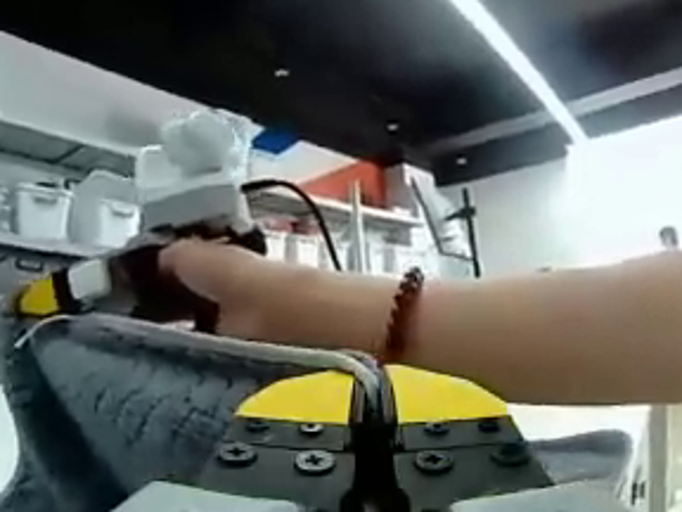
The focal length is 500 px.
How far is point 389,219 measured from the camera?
14.792 ft

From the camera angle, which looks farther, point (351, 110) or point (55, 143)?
point (351, 110)

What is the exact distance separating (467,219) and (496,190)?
375.4 centimetres

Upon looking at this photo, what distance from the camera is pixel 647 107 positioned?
4.652 metres

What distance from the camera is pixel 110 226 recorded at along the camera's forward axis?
2308 millimetres

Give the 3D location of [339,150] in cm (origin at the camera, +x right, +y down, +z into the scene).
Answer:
(-1.4, -106.3, 498.4)

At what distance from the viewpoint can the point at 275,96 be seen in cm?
393.3

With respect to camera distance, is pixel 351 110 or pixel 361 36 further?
pixel 351 110

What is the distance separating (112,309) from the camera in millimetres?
297

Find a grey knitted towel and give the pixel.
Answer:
(131, 397)

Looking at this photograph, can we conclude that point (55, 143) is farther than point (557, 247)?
No

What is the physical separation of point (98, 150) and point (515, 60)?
2809 mm

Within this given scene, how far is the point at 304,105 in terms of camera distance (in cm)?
414.2

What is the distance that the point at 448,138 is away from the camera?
541.9cm

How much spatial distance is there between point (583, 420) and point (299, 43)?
3372 mm

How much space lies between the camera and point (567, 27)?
3483 mm

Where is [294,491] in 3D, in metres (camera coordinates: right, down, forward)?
(-0.007, 0.038, 0.073)

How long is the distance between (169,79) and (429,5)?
78.67 inches
